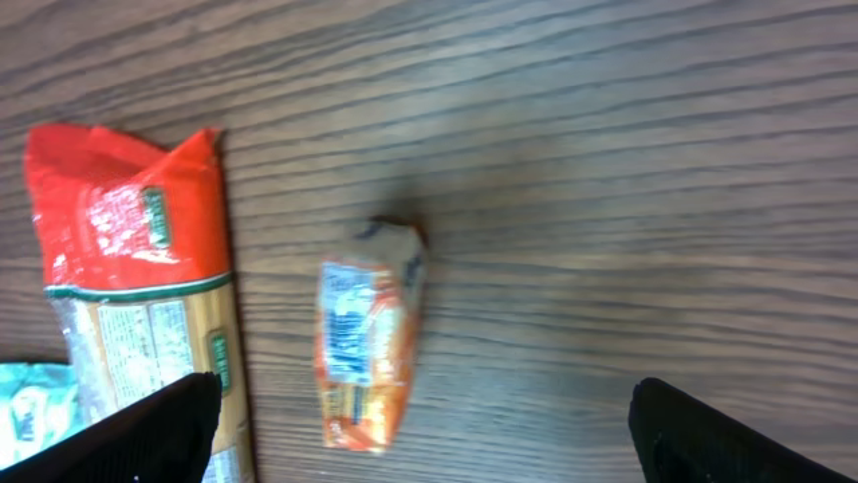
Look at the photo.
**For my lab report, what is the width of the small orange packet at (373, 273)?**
3.5 centimetres

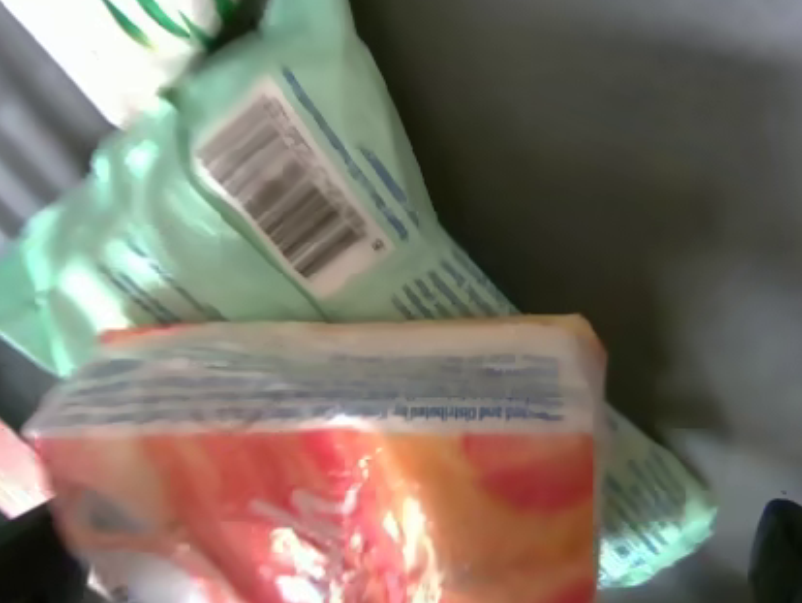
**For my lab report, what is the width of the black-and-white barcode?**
1.2 centimetres

